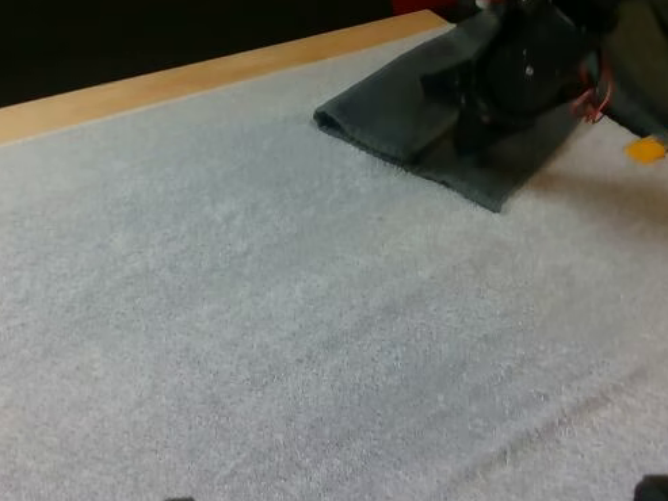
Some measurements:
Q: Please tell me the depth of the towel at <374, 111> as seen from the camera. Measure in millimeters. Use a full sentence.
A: Looking through the camera, the towel at <374, 111> is about 661 mm away.
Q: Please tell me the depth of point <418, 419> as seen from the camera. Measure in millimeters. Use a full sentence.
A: Looking through the camera, point <418, 419> is about 465 mm away.
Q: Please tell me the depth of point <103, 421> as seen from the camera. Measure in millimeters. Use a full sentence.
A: Looking through the camera, point <103, 421> is about 450 mm away.
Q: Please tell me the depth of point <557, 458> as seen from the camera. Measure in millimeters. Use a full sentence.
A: Looking through the camera, point <557, 458> is about 454 mm away.
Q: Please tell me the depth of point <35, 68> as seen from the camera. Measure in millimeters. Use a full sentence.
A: Looking through the camera, point <35, 68> is about 849 mm away.
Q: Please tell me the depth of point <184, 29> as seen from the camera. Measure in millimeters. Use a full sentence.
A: Looking through the camera, point <184, 29> is about 918 mm away.
